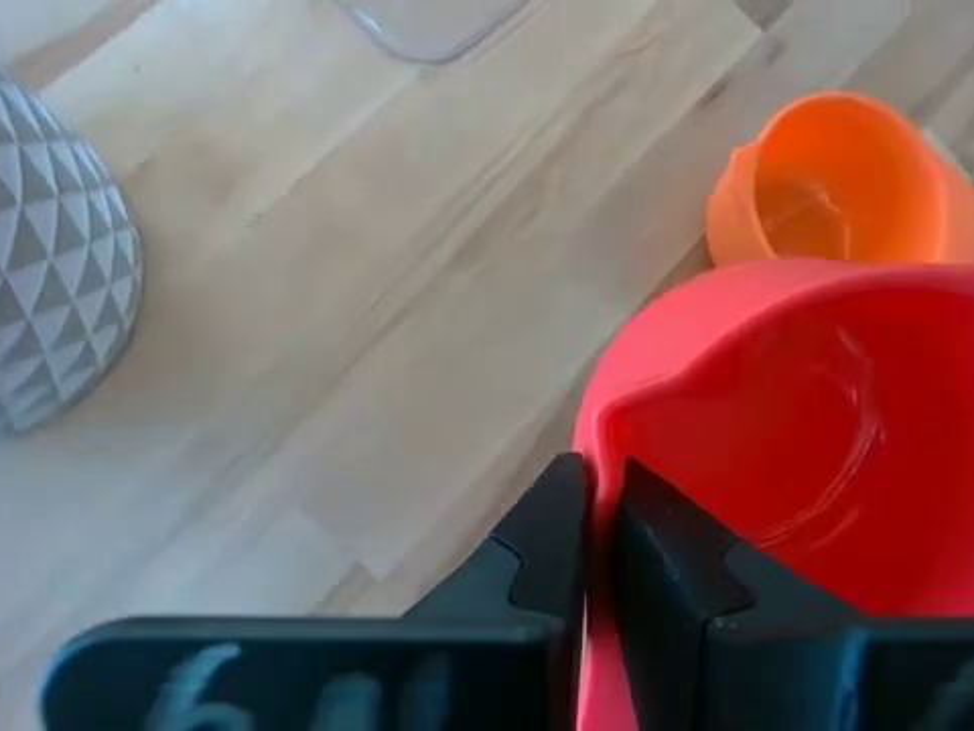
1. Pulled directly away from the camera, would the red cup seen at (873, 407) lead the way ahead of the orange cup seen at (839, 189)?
no
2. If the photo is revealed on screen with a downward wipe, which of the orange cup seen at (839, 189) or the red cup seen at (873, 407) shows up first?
the orange cup
